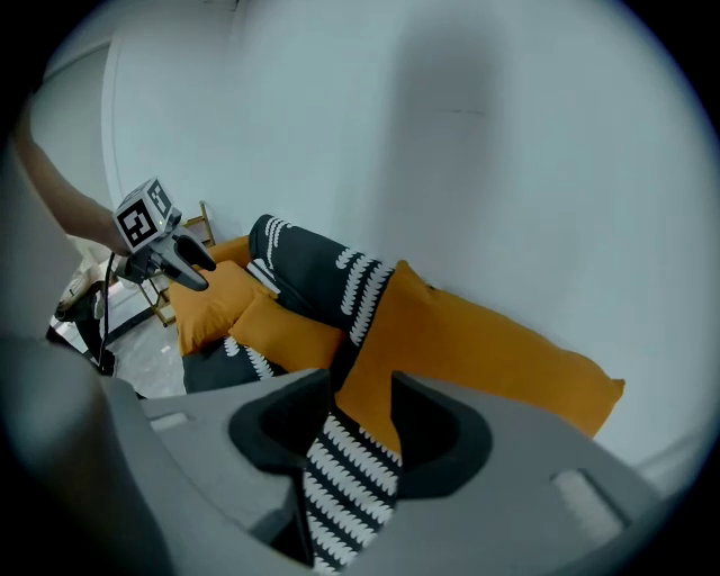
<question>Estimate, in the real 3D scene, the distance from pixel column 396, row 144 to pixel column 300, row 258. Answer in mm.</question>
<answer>507</answer>
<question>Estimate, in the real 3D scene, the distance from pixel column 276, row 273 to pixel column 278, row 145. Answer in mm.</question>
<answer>608</answer>
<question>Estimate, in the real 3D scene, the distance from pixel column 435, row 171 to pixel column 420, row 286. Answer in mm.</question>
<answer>231</answer>
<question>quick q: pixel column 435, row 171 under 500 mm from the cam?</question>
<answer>Yep.</answer>
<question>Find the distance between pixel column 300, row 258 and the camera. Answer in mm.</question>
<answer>647</answer>
